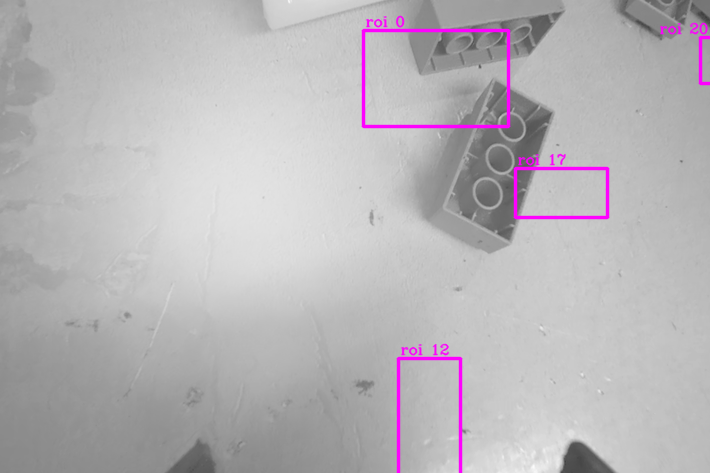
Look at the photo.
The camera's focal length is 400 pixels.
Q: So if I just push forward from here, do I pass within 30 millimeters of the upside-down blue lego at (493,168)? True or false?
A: false
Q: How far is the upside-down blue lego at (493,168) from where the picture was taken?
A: The picture puts the upside-down blue lego at (493,168) at a depth of 176 millimeters.
